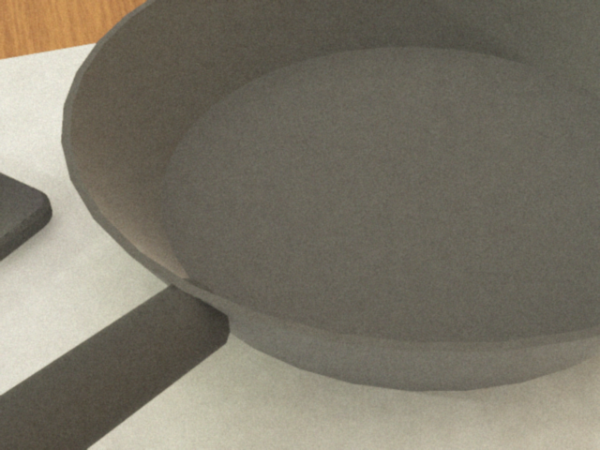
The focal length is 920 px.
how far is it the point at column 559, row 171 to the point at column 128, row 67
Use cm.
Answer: The distance of the point at column 559, row 171 from the point at column 128, row 67 is about 16.4 centimeters.
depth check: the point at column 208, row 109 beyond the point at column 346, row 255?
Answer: Yes.
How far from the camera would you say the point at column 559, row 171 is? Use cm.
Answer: Seen from the camera, the point at column 559, row 171 lies at a depth of 33.6 centimeters.
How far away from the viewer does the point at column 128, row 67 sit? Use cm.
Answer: From the lens, the point at column 128, row 67 is about 34.4 centimeters away.
